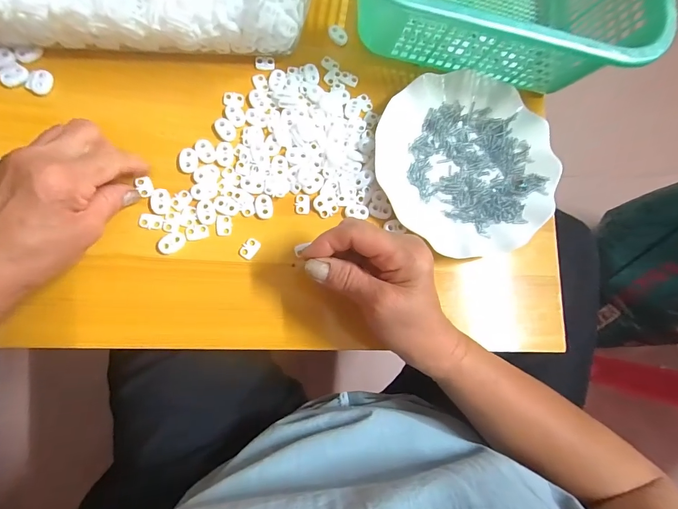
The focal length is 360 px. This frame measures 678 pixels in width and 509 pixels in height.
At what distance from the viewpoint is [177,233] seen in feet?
1.034

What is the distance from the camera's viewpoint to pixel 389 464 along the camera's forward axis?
0.269 m

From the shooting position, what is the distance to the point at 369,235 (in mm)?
249

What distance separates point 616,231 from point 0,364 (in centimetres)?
123.1

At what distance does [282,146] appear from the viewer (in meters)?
0.342

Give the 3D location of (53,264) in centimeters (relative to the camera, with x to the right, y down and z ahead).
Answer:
(-19.5, 0.7, 24.7)

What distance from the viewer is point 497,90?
370 mm

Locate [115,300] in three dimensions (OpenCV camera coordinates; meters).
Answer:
(-0.186, 0.038, 0.301)

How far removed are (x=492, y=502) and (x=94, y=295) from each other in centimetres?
32.4

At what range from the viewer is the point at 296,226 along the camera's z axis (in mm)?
335

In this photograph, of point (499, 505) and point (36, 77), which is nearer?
point (499, 505)

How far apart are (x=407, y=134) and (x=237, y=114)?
0.166 m

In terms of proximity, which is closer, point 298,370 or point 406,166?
point 406,166

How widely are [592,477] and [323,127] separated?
0.368m

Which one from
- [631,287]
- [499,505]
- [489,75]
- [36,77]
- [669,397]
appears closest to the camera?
[499,505]

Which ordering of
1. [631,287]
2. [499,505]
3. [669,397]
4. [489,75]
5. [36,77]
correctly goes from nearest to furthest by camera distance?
[499,505]
[36,77]
[489,75]
[631,287]
[669,397]

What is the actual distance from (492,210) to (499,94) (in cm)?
12.1

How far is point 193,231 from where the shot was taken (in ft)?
1.044

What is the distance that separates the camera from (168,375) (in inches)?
12.39

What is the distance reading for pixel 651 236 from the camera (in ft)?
2.140

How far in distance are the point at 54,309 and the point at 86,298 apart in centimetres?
2.3

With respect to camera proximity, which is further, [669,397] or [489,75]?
[669,397]

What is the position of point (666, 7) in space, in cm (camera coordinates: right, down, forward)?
(29.3, -22.0, 32.4)
